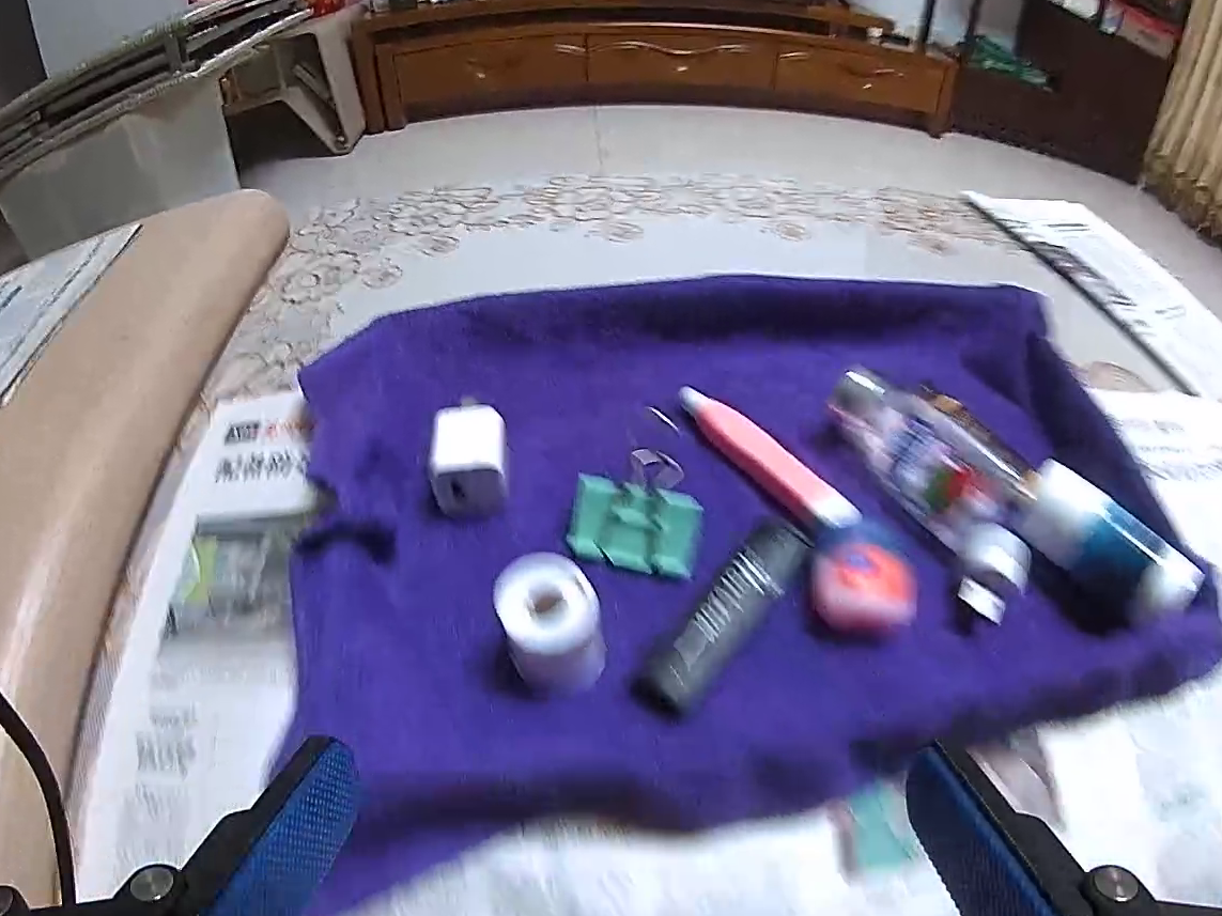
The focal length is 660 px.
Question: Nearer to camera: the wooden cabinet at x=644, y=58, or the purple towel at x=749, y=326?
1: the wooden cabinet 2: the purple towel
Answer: 2: the purple towel

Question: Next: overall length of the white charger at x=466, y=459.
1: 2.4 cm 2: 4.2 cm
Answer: 2: 4.2 cm

